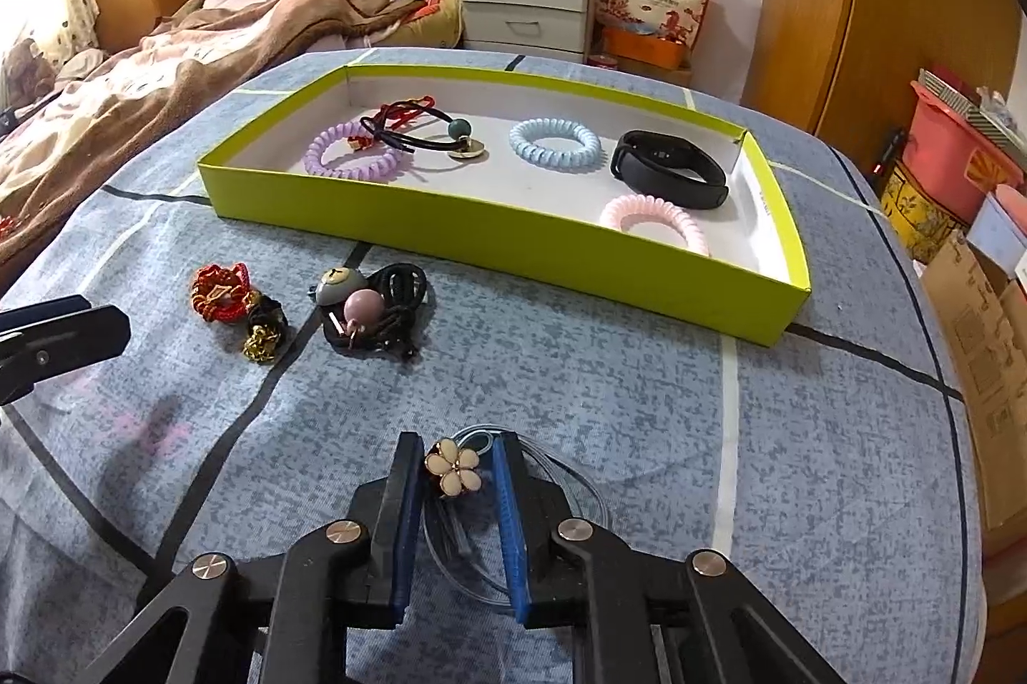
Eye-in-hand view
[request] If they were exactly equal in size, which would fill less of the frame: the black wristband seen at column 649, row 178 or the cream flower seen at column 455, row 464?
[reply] The black wristband.
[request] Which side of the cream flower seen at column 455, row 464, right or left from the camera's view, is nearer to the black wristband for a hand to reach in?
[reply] Right.
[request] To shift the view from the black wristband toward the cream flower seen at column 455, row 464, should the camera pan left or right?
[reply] Left.
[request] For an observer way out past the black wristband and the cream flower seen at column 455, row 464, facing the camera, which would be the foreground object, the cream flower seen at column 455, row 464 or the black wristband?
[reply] The black wristband.
